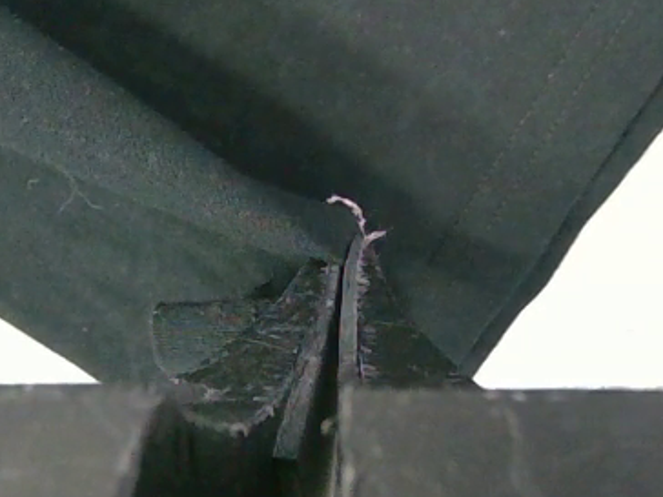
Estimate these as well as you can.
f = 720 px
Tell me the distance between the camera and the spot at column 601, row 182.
About 165 mm

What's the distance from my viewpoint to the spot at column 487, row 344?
About 186 mm

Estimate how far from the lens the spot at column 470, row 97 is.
About 161 mm

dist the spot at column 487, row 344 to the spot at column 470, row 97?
About 65 mm

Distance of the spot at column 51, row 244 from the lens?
About 186 mm

